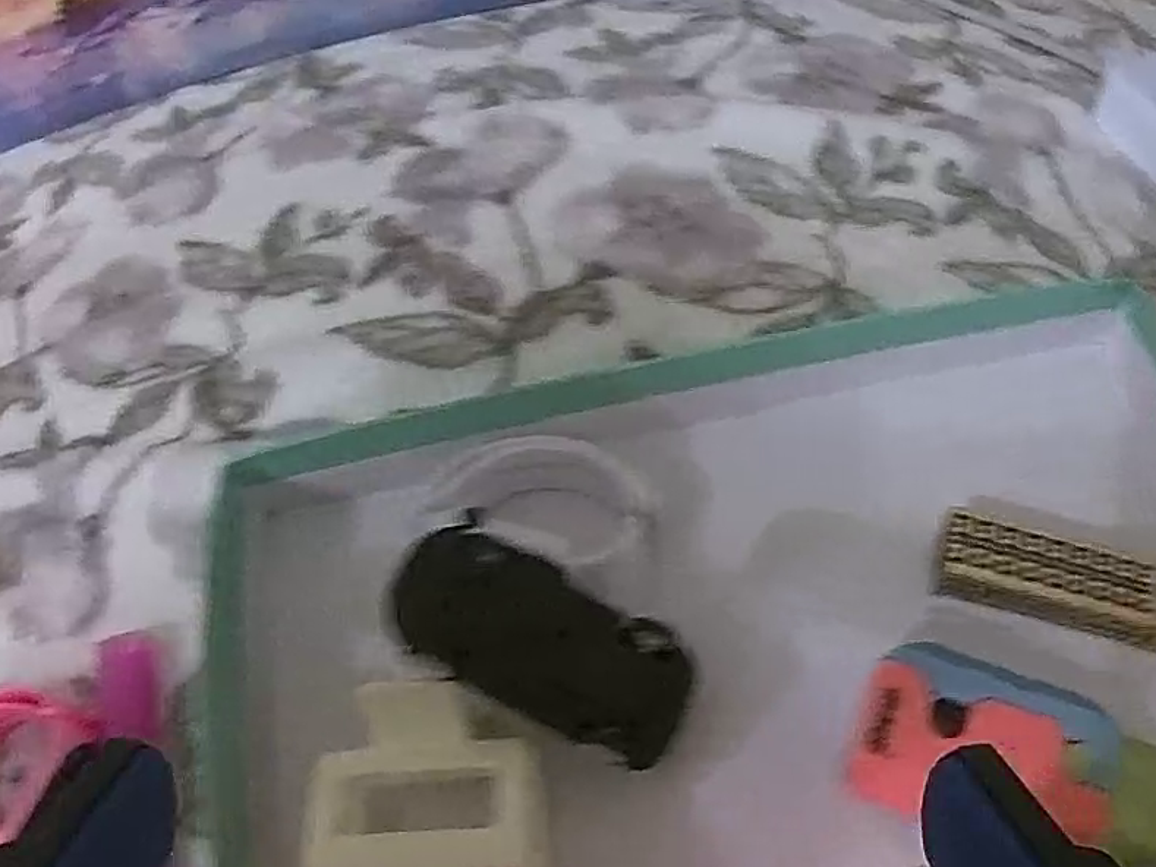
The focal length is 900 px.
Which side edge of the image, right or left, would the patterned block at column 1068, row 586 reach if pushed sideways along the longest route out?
left

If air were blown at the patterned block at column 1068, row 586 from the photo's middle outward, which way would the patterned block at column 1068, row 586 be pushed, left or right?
right

